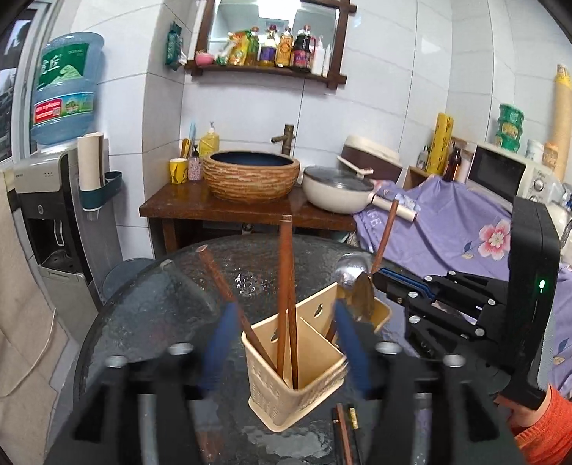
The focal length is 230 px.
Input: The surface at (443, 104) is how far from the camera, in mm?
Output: 1030mm
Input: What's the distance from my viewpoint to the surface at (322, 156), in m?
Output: 1.161m
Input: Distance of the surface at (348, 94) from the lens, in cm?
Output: 101.3cm
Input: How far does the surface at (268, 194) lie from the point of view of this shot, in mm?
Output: 812mm
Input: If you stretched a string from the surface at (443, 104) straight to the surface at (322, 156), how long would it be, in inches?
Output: 34.7in
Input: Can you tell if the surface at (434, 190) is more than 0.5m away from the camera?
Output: Yes
